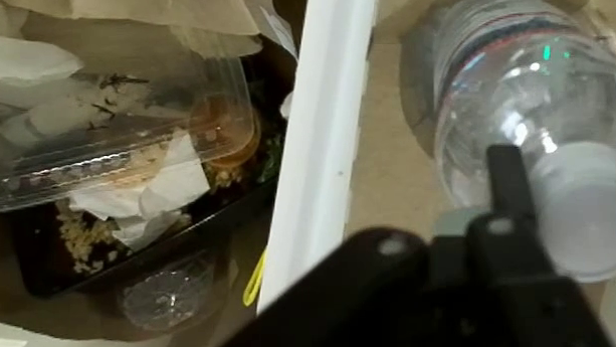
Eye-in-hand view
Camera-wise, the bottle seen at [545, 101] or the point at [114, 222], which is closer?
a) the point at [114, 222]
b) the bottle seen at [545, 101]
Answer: b
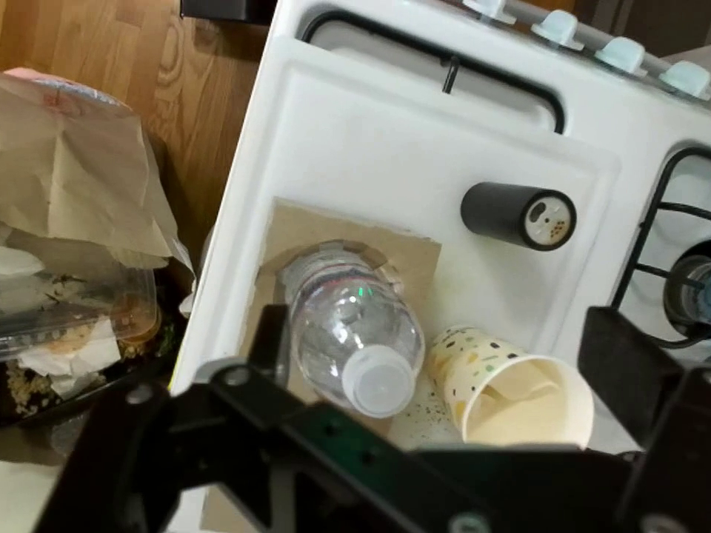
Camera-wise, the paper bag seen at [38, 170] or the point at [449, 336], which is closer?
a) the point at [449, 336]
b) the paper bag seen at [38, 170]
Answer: a
